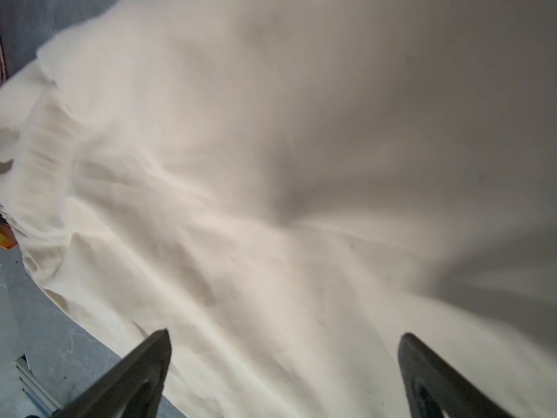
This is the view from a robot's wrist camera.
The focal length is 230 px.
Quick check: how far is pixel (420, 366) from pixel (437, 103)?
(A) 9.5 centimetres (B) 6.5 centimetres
A

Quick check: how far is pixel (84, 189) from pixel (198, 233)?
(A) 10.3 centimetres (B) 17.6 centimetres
A

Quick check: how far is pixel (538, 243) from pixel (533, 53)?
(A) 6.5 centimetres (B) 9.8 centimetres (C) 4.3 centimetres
A

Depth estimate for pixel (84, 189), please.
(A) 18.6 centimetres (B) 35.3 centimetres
A

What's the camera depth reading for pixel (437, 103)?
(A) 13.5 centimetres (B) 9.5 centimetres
B

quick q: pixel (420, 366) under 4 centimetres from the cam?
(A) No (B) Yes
A

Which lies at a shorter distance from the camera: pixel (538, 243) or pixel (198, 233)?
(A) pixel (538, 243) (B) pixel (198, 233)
A

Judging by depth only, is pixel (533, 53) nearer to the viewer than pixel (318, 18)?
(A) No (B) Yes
B

